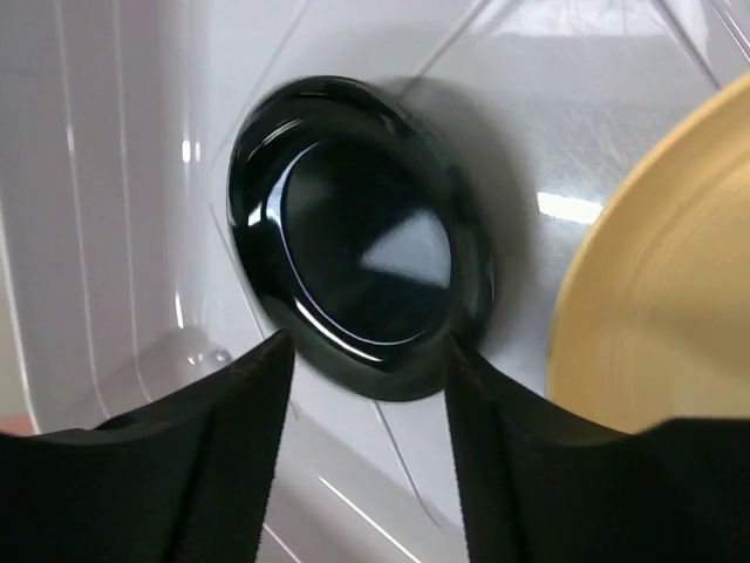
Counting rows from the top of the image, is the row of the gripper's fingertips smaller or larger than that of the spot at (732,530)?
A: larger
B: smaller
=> B: smaller
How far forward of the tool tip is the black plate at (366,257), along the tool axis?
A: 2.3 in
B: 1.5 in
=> A: 2.3 in
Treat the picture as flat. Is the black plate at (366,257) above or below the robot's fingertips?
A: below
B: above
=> B: above
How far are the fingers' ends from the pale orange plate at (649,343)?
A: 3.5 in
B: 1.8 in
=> A: 3.5 in
